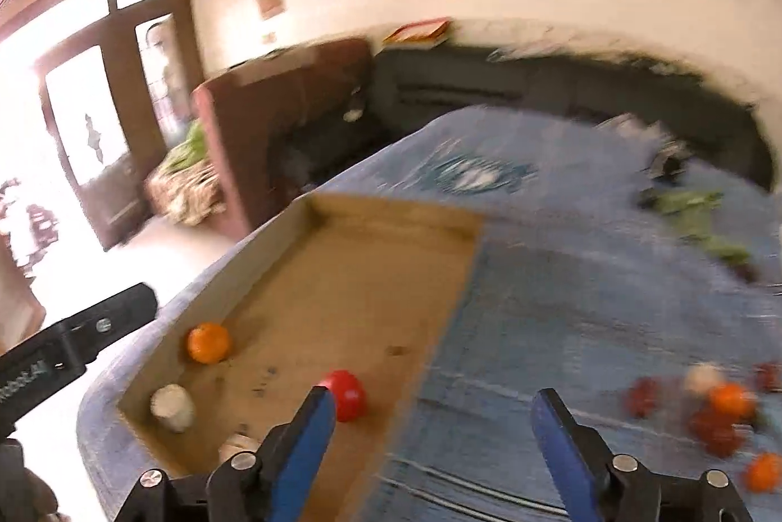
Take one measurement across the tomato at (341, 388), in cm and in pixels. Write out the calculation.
True span ≈ 3.2 cm
Edge pixels: (333, 371), (357, 418)
Apparent span = √((357 - 333)² + (418 - 371)²) = 53 px
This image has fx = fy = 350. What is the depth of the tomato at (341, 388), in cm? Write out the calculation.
Distance from the camera = focal length × true span / apparent span = 350 × 3.2 / 53 = 21.1 cm
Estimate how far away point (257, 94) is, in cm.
112.8
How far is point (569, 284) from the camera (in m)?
0.28
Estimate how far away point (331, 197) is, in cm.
35.0
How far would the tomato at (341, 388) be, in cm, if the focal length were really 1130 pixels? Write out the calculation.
Distance from the camera = focal length × true span / apparent span = 1130 × 3.2 / 53 = 68.2 cm
